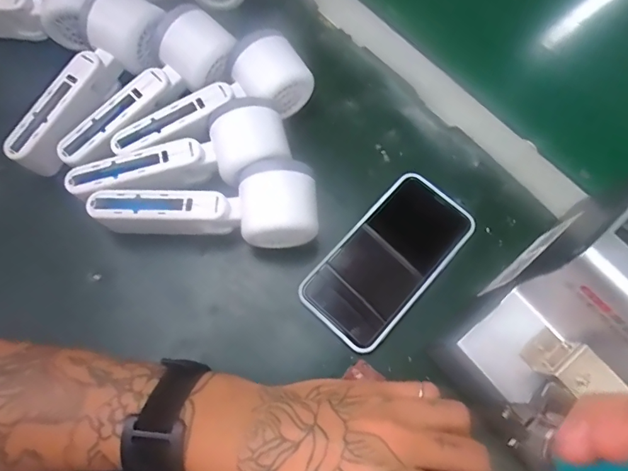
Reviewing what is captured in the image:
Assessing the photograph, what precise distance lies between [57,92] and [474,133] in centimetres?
34.1

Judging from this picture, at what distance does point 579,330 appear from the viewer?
263 mm

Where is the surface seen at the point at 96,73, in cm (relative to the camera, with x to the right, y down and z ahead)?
(-16.9, -12.6, 34.8)

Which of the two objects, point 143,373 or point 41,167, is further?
point 41,167

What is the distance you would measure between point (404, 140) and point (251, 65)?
144 mm

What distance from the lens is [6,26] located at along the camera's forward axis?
38.4 cm

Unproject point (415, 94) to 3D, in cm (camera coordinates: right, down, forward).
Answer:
(9.2, -12.8, 40.2)

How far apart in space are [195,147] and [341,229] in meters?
0.130

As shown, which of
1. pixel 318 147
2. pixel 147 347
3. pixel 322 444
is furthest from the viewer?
pixel 318 147

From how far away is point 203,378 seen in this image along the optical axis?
26.9cm

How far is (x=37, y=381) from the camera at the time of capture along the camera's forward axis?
0.262 m

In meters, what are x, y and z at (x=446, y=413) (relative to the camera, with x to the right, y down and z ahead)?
(0.075, 0.100, 0.250)

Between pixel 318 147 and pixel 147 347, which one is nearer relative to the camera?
pixel 147 347

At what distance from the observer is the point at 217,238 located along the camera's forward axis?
14.22 inches

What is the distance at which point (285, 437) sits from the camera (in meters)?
0.238

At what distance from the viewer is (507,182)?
37.5cm

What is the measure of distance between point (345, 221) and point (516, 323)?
0.150 metres

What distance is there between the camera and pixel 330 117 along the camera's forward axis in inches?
15.97

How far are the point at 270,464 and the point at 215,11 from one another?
377 millimetres

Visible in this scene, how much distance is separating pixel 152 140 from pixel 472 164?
26.4cm

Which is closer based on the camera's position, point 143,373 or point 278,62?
point 143,373

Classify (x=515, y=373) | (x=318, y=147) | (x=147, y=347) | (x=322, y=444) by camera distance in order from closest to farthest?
(x=322, y=444), (x=515, y=373), (x=147, y=347), (x=318, y=147)

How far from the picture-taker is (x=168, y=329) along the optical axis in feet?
1.109
